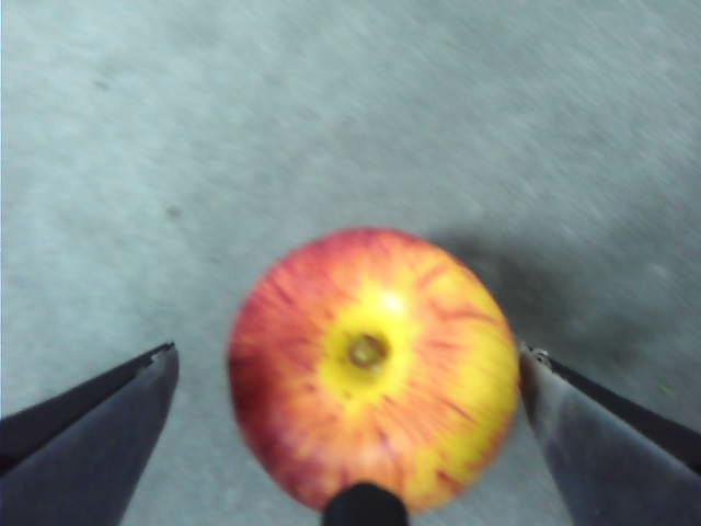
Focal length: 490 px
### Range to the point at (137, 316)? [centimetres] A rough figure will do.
~19cm

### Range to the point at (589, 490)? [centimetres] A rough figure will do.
~9cm

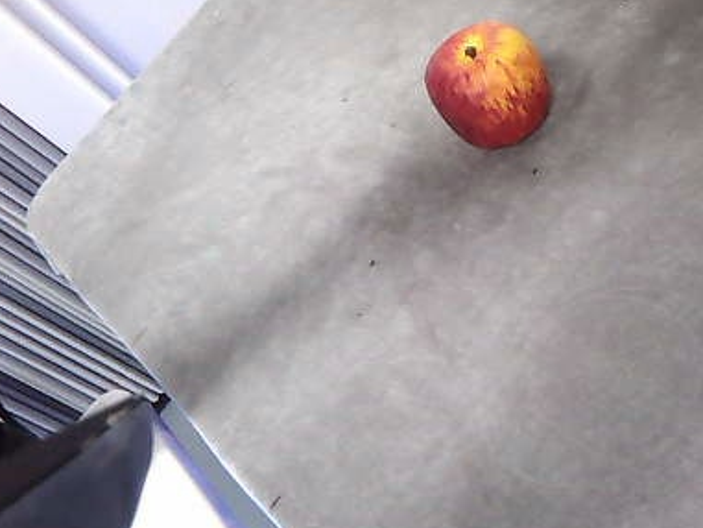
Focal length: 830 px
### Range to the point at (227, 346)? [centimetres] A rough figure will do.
~58cm

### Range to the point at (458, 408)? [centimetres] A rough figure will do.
~44cm

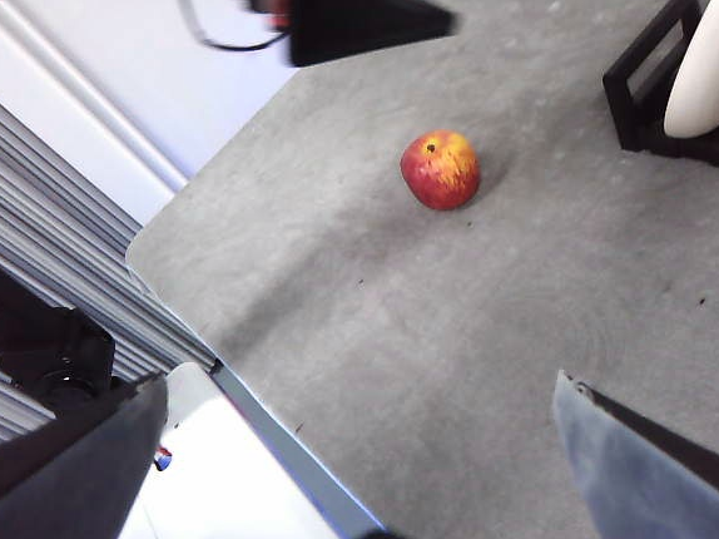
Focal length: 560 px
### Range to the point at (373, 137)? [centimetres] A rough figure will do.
~72cm

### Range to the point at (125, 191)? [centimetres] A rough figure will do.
~150cm

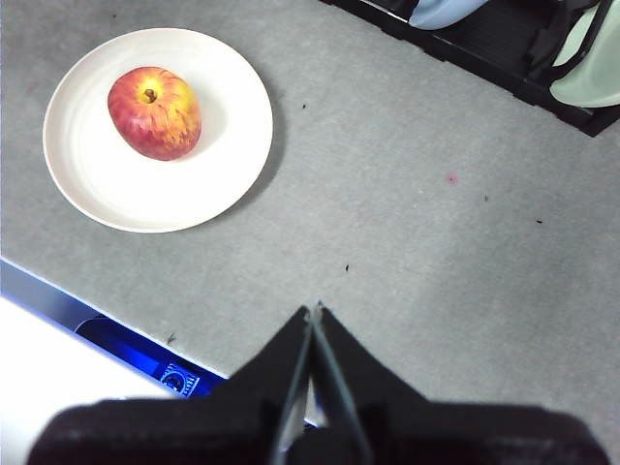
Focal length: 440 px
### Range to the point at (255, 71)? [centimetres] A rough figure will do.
~44cm

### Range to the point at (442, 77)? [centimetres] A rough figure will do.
~44cm

